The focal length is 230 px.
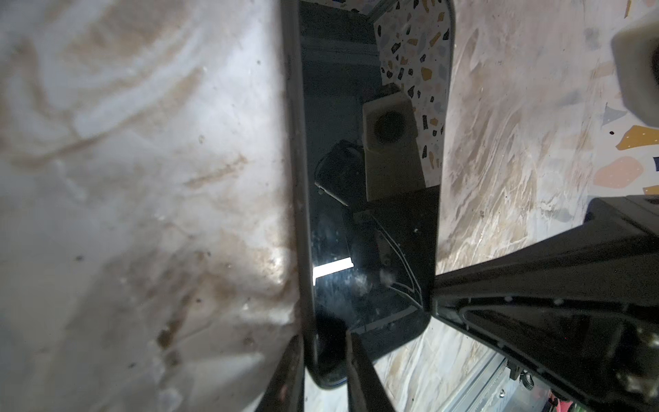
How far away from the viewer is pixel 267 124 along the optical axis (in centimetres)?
7.5

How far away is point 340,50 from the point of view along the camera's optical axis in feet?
0.27

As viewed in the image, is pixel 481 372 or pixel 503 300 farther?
pixel 481 372

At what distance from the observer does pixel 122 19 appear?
53 mm

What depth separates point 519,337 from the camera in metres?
0.11

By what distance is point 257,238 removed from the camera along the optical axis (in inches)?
3.12

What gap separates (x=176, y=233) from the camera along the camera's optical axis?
0.214 feet

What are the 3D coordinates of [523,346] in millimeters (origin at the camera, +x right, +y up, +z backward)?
(89, -55, -104)

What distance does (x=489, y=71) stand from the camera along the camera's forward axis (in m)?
0.15

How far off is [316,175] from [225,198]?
0.103 feet

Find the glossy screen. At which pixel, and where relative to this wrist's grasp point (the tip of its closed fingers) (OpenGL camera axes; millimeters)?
[339,89], offset (6, 93, 11)

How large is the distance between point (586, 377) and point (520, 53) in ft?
0.64

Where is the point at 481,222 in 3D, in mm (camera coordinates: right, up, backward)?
(123, -5, -182)

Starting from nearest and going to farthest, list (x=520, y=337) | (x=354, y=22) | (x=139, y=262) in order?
(x=139, y=262)
(x=354, y=22)
(x=520, y=337)

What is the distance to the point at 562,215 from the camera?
0.34 metres

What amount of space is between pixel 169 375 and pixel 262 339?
0.03 meters

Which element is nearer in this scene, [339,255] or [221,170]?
[221,170]

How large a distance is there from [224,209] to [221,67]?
0.04 m
